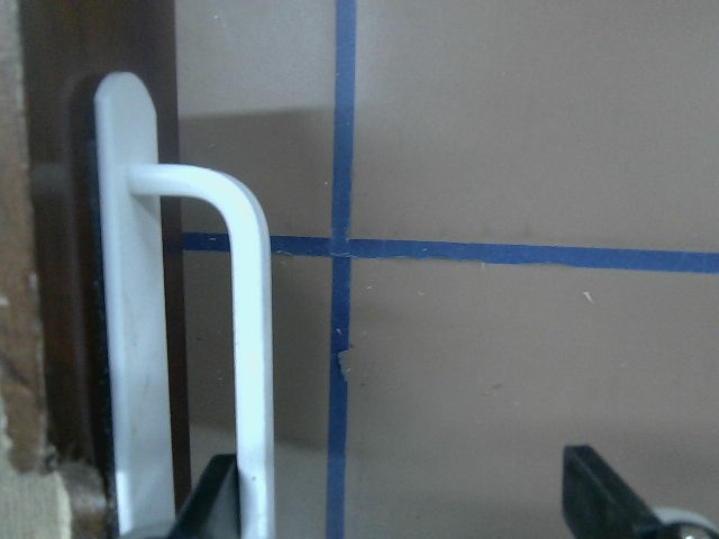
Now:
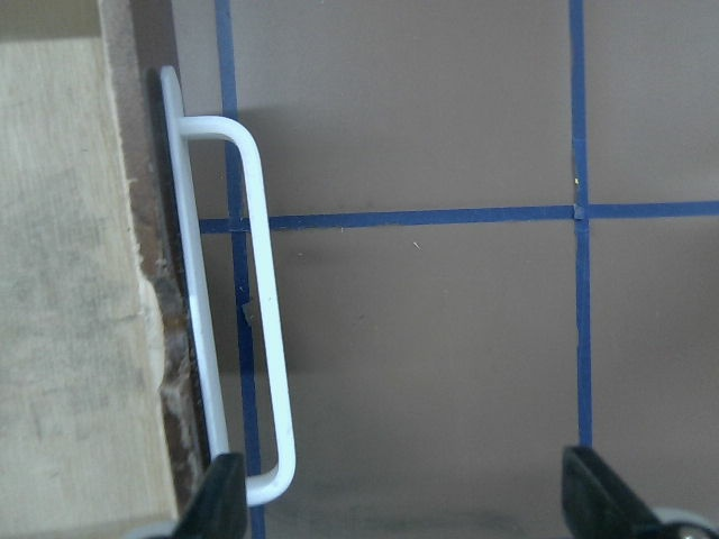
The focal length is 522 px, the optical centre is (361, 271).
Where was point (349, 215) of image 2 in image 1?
[495, 246]
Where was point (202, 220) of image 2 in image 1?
[296, 238]
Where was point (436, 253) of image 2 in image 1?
[615, 310]
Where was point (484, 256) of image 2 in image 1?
[688, 321]
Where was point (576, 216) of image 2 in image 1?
out of view
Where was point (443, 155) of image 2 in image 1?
[643, 171]
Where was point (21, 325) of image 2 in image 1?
hidden
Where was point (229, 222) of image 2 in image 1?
[331, 243]
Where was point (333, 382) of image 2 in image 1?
[449, 466]
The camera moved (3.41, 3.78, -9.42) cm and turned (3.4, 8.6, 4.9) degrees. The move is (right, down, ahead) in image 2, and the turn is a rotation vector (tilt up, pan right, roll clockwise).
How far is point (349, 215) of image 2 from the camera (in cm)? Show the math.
Match in image 1: (495, 246)
Lens distortion: small
Without the rotation = (495, 246) rotated by (-3.4, -8.6, -4.9) degrees = (413, 270)
Shift in x = 413 - 349 = 64 px
Pixels from centre = 413 - 361 = 52 px
Depth = (focal length · move right - pixels from centre · move ahead) / shift = (522 · 3.41 - 52 · (-9.42)) / 64 = (1780.02 - (-489.84)) / 64 = 2269.86 / 64 = 35.5 cm
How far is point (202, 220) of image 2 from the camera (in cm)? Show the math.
Match in image 1: (296, 238)
Lens distortion: small
Without the rotation = (296, 238) rotated by (-3.4, -8.6, -4.9) degrees = (213, 278)
Shift in y = 278 - 220 = 58 px
Pixels from centre = 278 - 271 = 7 px
Depth = (focal length · move down - pixels from centre · move ahead) / shift = (522 · 3.78 - 7 · (-9.42)) / 58 = (1973.16 - (-65.94)) / 58 = 2039.1 / 58 = 35.2 cm
